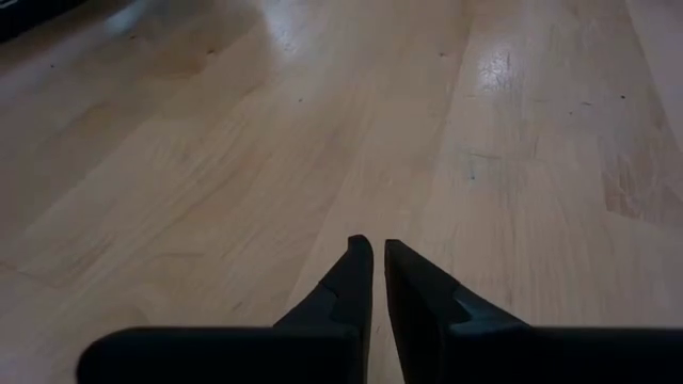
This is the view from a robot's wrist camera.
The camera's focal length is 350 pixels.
How much distance separates the camera from the point at (x=64, y=130)?
Answer: From where the picture was taken, the point at (x=64, y=130) is about 20.6 cm away.
From the camera's point of view, is the point at (x=9, y=193) or the point at (x=359, y=305) farther away?
Answer: Between the point at (x=359, y=305) and the point at (x=9, y=193), the more distant from the lens is the point at (x=9, y=193).
depth from camera for the point at (x=83, y=274)
Answer: The z-distance from the camera to the point at (x=83, y=274) is 14.7 cm.
the point at (x=113, y=241) vs the point at (x=433, y=68), which is further away
Answer: Between the point at (x=113, y=241) and the point at (x=433, y=68), the greater distance from the camera belongs to the point at (x=433, y=68).
Under 50 cm from the camera, the point at (x=328, y=178)? Reply YES or NO.
Answer: YES.
